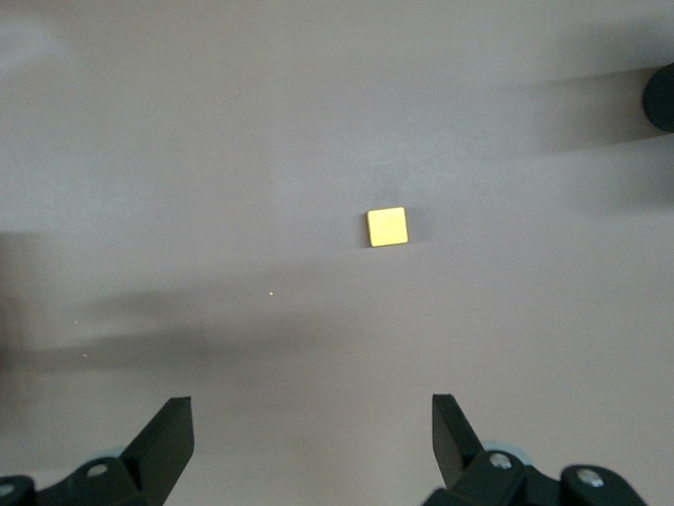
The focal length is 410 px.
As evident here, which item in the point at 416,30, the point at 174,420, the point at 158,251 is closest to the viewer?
the point at 174,420

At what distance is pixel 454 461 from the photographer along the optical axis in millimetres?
124

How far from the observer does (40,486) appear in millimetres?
664

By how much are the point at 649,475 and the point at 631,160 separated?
1.606 ft

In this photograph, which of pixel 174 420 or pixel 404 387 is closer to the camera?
pixel 174 420

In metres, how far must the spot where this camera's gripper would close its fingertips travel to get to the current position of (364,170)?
0.47

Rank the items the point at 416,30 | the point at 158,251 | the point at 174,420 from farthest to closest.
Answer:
the point at 158,251 > the point at 416,30 > the point at 174,420

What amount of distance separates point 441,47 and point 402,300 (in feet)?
1.22

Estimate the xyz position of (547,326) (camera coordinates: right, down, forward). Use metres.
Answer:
(0.315, 0.109, 0.615)

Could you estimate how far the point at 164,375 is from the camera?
64.0 cm

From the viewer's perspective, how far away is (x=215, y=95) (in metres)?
0.59

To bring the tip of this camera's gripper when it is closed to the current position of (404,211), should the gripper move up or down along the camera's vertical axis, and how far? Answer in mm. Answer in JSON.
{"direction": "up", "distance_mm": 124}

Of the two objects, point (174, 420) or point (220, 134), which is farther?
point (220, 134)

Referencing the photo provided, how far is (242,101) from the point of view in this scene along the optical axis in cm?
59.3

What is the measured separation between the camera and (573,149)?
587 mm

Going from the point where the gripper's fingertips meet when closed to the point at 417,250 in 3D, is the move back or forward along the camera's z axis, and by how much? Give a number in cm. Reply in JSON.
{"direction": "forward", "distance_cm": 44.5}

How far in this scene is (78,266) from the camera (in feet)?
2.05

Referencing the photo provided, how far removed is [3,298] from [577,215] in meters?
0.89

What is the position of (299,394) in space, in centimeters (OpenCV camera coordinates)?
(-6.3, 21.9, 63.7)

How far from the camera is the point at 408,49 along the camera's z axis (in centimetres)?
57.9

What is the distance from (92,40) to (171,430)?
26.11 inches

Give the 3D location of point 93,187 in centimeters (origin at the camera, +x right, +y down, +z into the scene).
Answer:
(-37.3, -10.2, 61.2)

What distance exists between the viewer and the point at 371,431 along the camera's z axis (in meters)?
0.64

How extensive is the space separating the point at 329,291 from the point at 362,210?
5.20 inches

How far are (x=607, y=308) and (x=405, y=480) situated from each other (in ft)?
1.34

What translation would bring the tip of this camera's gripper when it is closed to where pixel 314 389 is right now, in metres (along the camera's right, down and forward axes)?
(-0.029, 0.151, 0.471)
